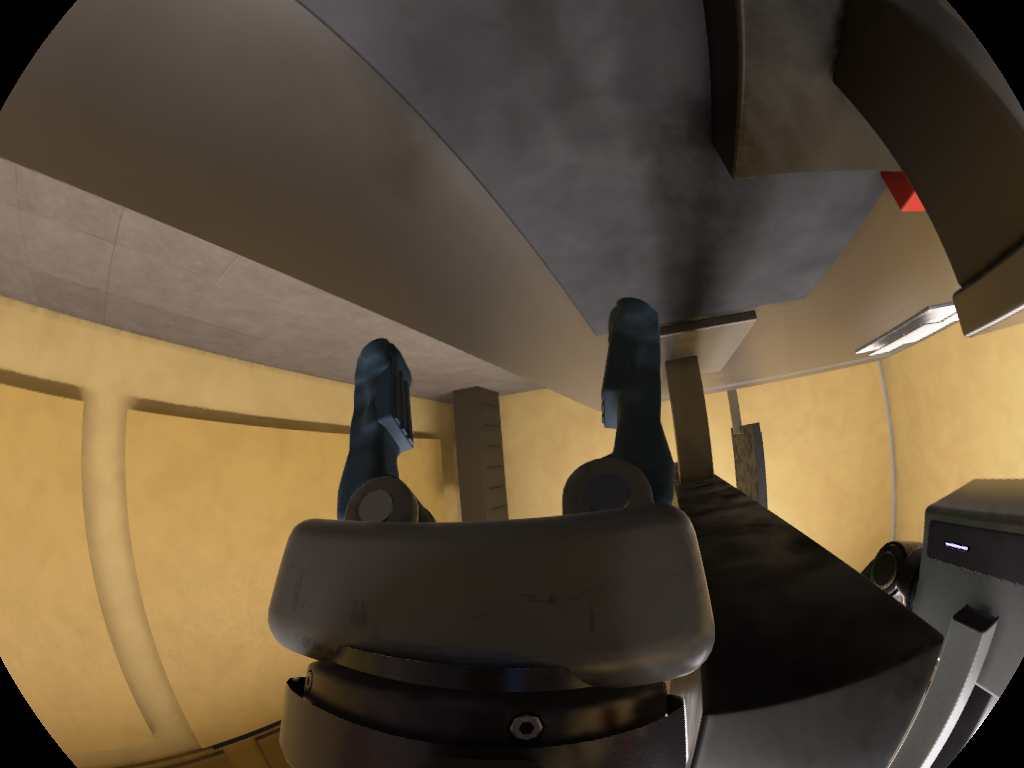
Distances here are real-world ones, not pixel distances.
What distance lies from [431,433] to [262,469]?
2.54 m

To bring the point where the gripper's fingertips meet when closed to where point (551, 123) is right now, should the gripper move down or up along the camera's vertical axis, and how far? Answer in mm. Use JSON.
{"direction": "up", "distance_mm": 87}

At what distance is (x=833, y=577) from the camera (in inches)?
2.98

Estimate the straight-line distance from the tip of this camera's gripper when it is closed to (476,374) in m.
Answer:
3.45

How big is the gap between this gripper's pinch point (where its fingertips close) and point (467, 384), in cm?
388.6

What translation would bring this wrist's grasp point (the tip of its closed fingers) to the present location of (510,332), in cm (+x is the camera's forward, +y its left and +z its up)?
(23.4, -0.2, 3.8)

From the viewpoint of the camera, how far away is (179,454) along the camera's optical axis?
162.5cm

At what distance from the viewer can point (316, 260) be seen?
189mm

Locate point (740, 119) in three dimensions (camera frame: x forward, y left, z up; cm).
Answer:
(7.7, -7.8, 9.1)

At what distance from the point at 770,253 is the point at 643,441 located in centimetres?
23.8

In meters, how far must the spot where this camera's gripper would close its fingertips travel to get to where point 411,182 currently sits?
0.09

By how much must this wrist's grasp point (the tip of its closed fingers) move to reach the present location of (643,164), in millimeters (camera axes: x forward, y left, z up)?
(10, -64, 87)

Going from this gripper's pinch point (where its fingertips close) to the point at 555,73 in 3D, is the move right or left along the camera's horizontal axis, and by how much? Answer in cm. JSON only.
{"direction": "right", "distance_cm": 1.8}

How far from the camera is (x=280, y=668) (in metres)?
1.76

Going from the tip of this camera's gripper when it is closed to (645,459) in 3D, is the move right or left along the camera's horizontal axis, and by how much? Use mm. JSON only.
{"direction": "right", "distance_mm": 31}

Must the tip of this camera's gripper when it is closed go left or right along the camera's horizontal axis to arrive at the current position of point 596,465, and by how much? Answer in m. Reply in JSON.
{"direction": "right", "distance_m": 0.021}

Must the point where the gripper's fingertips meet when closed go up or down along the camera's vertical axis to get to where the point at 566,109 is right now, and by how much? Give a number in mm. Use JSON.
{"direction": "up", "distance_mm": 89}

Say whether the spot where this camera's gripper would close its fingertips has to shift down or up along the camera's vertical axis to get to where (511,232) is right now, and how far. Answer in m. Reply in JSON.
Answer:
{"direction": "up", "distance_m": 0.073}

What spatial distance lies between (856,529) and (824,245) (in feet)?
16.39

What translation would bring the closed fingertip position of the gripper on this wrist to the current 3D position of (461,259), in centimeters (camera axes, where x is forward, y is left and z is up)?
(9.3, 2.9, 6.5)
